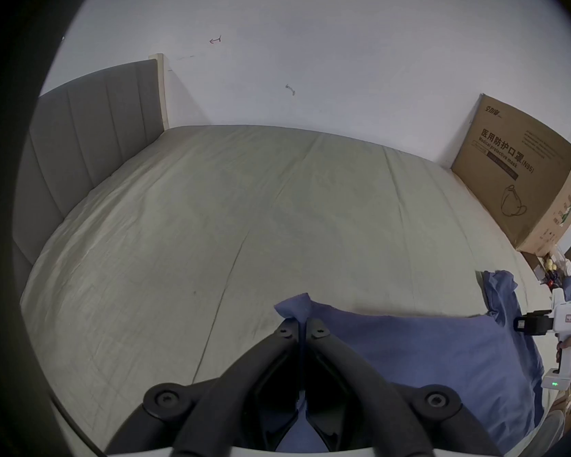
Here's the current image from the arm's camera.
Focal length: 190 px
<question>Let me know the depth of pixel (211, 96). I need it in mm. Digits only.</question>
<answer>698</answer>
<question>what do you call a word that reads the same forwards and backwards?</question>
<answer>it's called a palindrome.</answer>
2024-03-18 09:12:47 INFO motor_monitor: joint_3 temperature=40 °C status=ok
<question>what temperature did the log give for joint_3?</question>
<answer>40 °C</answer>
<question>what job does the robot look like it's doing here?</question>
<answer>it seems to be spreading out or folding a piece of clothing.</answer>
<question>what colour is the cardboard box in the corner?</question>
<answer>it's brown.</answer>
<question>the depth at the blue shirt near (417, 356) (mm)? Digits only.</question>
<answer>173</answer>
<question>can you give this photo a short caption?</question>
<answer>robot gripper handling fabric on a bed</answer>
